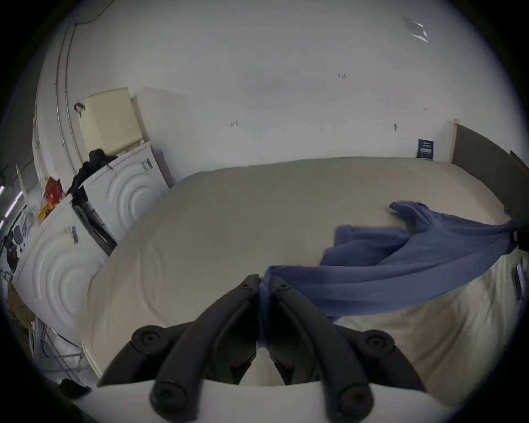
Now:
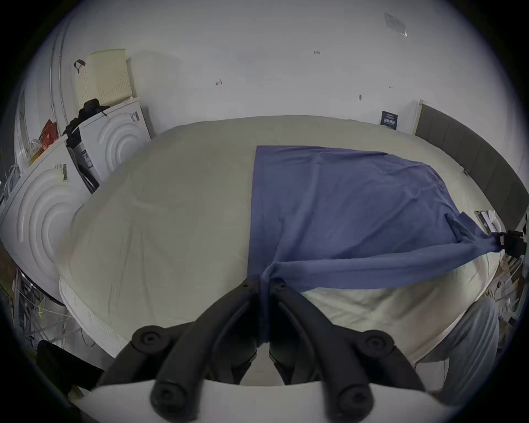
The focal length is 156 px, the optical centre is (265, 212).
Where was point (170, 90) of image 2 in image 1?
[183, 133]
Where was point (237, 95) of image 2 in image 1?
[258, 137]
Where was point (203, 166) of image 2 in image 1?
[218, 273]
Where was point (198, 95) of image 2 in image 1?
[214, 138]
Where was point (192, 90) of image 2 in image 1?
[206, 132]
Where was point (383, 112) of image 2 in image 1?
[420, 141]
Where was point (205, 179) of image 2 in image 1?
hidden
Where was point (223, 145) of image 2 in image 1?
[242, 228]
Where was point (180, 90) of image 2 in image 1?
[193, 133]
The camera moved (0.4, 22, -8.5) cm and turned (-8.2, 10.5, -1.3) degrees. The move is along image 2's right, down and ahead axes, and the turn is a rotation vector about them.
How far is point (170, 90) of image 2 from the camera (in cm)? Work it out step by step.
Match in image 1: (183, 133)
Lens distortion: too large to triangulate
Depth: about 75.3 cm
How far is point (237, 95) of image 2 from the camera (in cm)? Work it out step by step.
Match in image 1: (258, 137)
Lens distortion: too large to triangulate
Depth: about 83.4 cm
